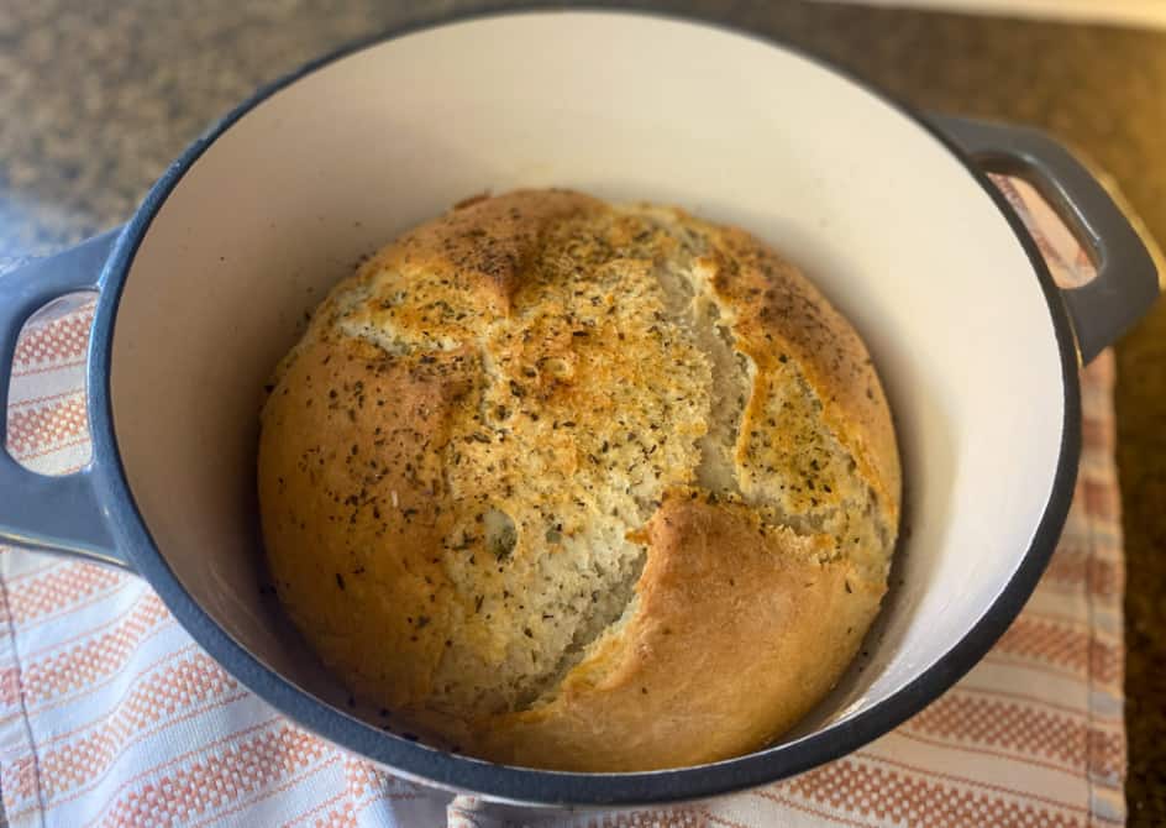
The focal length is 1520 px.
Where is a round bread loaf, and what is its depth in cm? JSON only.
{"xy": [579, 487], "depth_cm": 36.1}
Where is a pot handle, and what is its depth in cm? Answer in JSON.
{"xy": [1083, 221], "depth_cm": 39.2}
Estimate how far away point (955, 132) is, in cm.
41.5
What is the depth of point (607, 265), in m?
0.404
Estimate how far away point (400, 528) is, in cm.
36.0
